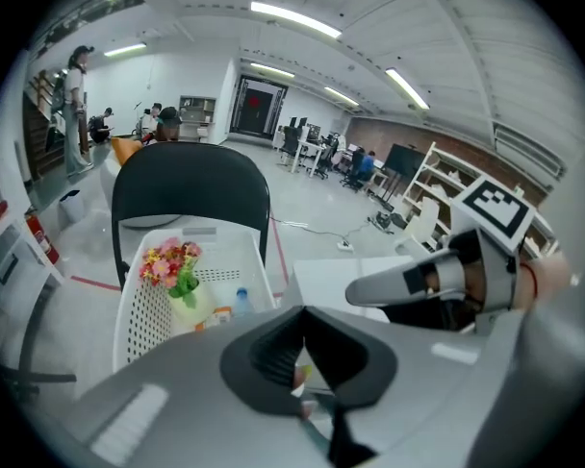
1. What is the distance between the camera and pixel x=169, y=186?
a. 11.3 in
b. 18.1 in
a. 11.3 in
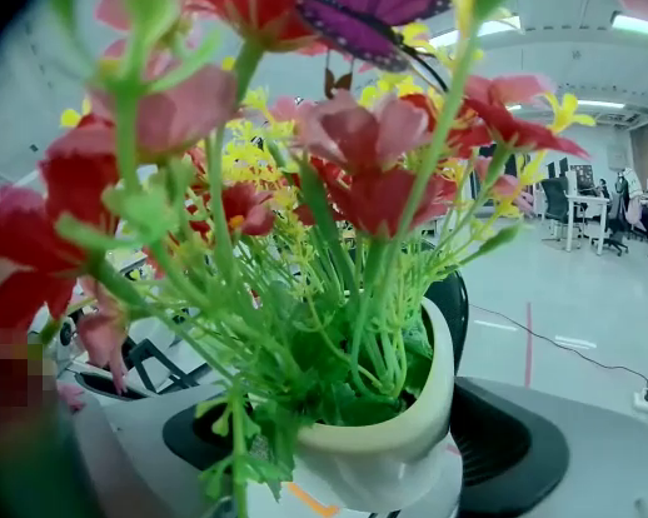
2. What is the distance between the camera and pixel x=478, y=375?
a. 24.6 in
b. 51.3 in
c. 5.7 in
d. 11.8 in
a. 24.6 in
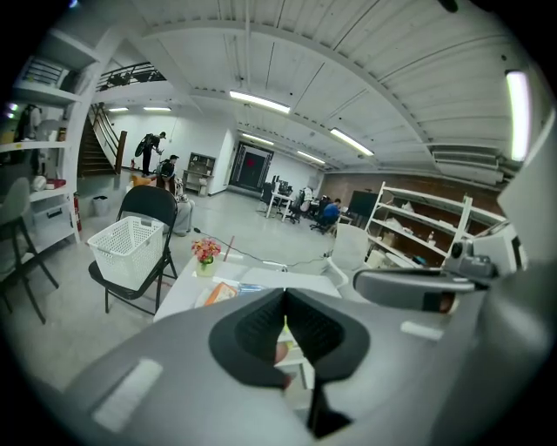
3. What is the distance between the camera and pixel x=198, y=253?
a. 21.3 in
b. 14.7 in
a. 21.3 in
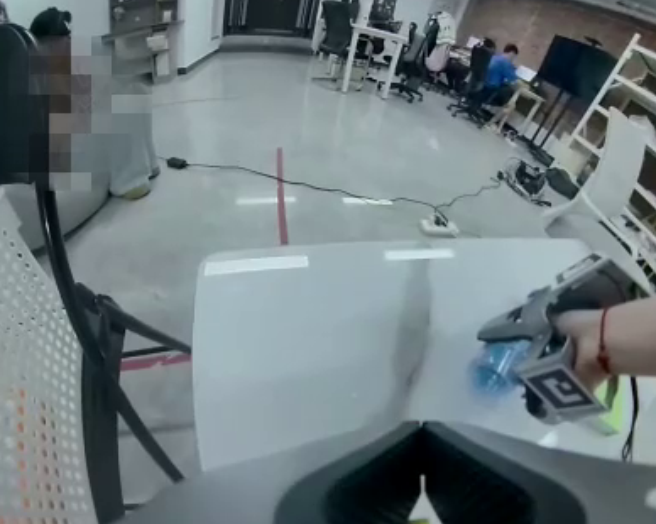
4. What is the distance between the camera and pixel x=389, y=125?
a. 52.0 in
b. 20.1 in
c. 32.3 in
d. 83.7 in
d. 83.7 in
